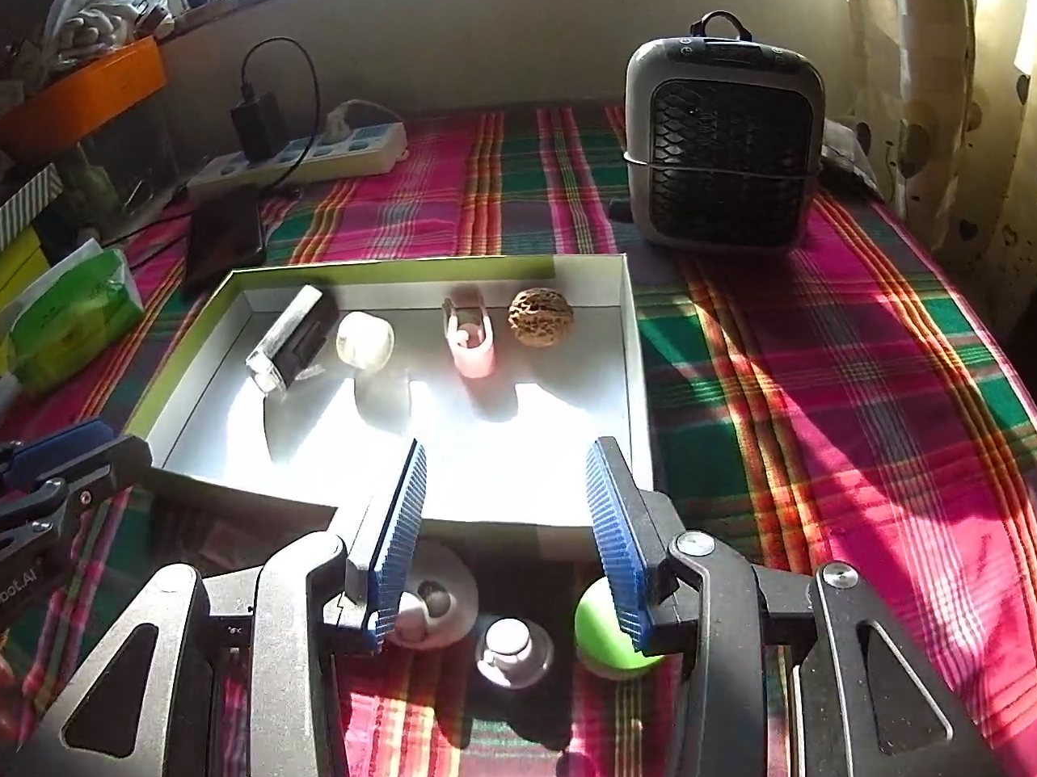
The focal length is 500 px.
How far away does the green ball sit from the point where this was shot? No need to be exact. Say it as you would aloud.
five inches
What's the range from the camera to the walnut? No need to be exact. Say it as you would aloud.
nine inches
